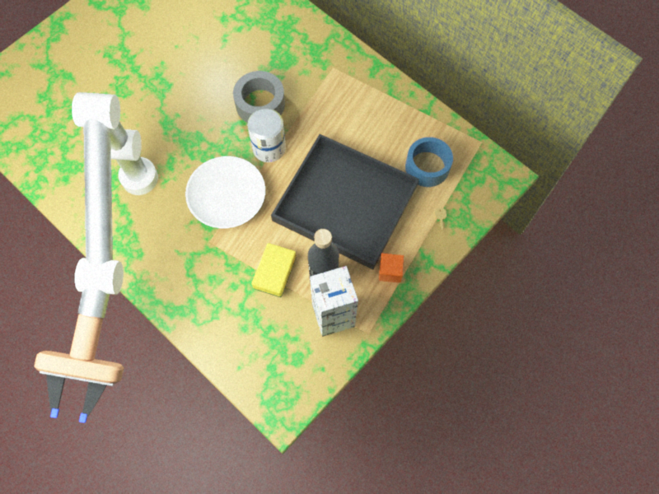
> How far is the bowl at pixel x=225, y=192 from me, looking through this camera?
4.9 feet.
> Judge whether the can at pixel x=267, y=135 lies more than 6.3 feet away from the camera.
no
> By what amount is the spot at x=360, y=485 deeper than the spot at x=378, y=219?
Around 1.7 feet, I think.
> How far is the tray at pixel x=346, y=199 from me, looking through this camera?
Approximately 4.9 feet.
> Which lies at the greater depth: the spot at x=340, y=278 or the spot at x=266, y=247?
The spot at x=266, y=247 is the more distant one.
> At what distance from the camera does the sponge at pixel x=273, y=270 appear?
Around 4.6 feet.
